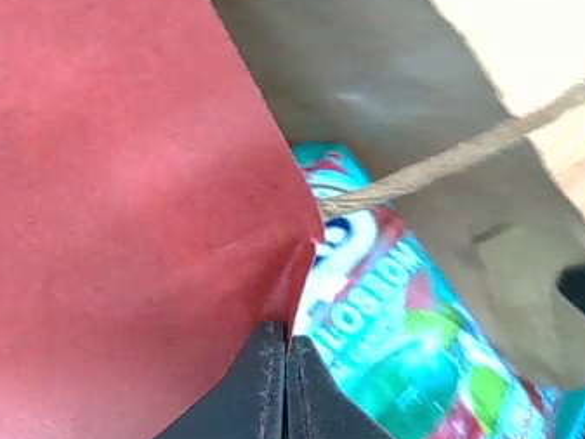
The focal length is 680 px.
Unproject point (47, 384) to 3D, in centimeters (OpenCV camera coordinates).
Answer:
(-6.4, 4.3, 17.5)

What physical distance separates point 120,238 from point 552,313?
0.210 m

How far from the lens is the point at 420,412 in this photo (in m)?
0.221

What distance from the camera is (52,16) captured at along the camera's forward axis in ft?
0.636

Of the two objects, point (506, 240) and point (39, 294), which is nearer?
point (39, 294)

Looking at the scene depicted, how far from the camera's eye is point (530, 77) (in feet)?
1.130

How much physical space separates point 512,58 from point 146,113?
0.227m

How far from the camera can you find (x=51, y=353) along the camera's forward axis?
177mm

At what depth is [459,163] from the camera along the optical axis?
0.326 metres

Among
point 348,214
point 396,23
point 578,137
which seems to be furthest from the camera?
point 396,23

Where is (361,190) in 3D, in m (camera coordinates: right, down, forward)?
(0.027, -0.011, 0.264)

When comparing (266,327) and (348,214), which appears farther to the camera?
(348,214)

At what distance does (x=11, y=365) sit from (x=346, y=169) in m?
0.155

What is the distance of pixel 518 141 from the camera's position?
0.333m

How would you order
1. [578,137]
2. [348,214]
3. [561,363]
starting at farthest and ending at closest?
[578,137], [561,363], [348,214]

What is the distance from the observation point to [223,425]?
0.088 m

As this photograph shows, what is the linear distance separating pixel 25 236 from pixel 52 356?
0.110 ft

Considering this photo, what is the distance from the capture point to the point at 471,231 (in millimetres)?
324

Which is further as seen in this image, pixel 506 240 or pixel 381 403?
pixel 506 240

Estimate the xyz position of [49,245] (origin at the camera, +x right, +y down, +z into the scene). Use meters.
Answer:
(-0.066, 0.007, 0.183)

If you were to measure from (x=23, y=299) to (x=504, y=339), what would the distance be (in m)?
0.213

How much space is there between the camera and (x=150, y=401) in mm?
173
